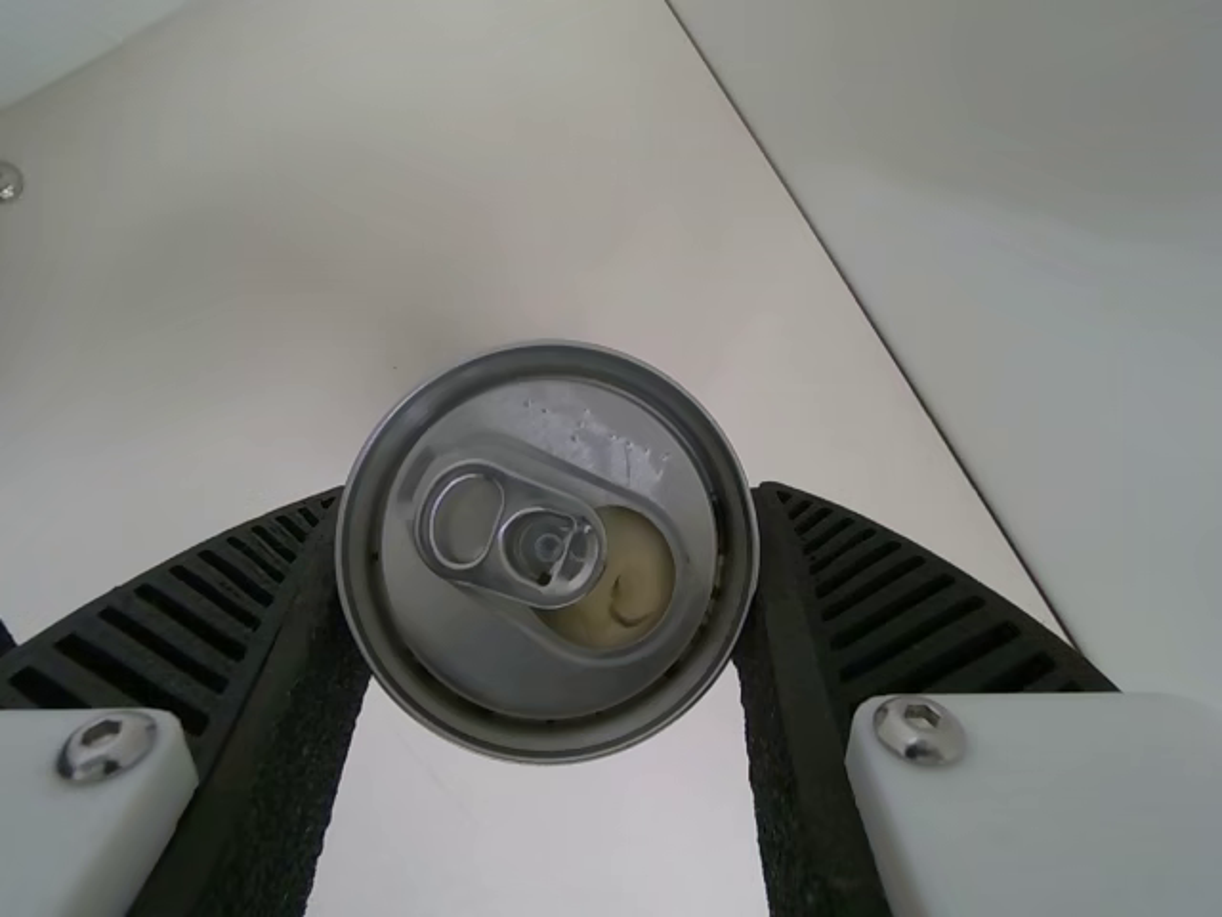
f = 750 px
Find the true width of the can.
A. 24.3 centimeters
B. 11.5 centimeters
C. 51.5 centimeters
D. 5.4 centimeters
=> D.
